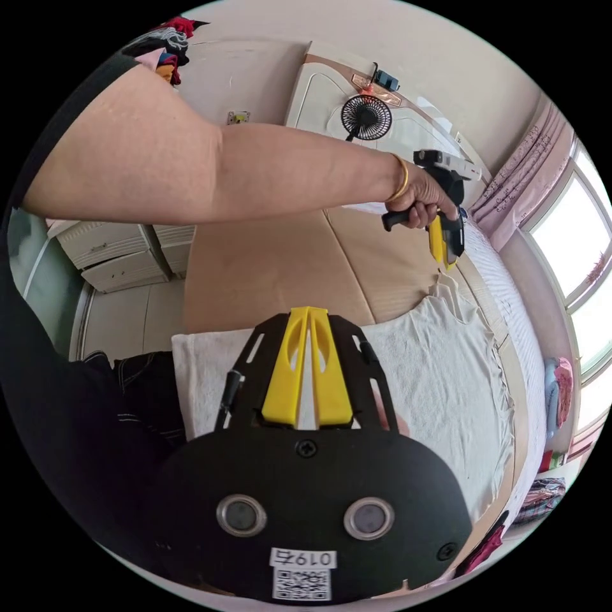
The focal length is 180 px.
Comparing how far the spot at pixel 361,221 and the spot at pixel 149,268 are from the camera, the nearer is the spot at pixel 361,221.
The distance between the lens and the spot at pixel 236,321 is 22.0 centimetres.
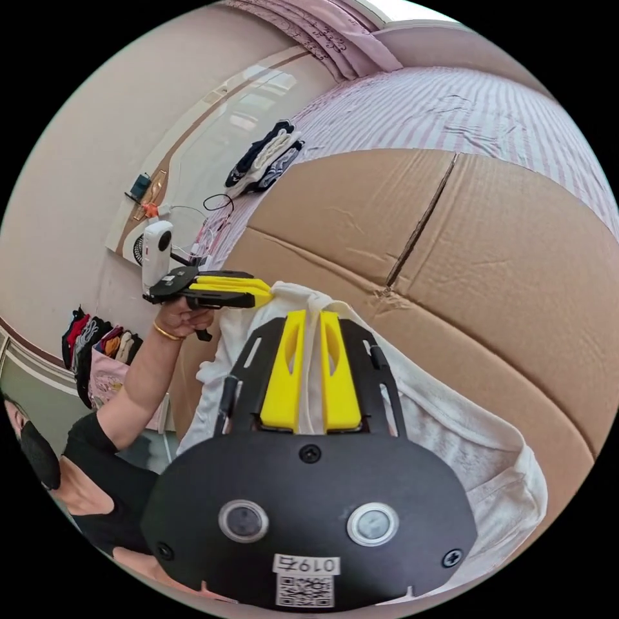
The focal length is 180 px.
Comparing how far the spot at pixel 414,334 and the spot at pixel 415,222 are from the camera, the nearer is the spot at pixel 414,334.
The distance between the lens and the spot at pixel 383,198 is 21.0 centimetres.
